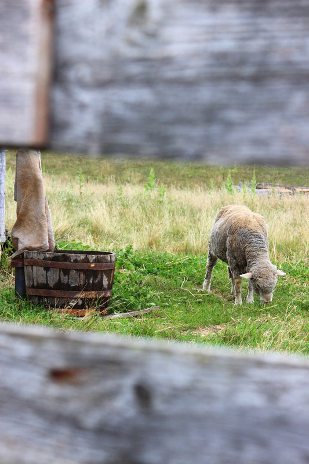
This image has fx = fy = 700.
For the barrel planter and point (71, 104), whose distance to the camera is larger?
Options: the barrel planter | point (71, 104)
the barrel planter

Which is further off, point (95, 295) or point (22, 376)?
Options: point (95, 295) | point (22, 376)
point (95, 295)

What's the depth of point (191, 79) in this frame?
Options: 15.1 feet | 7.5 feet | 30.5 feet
7.5 feet

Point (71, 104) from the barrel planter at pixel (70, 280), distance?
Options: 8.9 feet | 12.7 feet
8.9 feet

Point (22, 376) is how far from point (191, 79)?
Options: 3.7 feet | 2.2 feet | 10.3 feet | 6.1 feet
3.7 feet

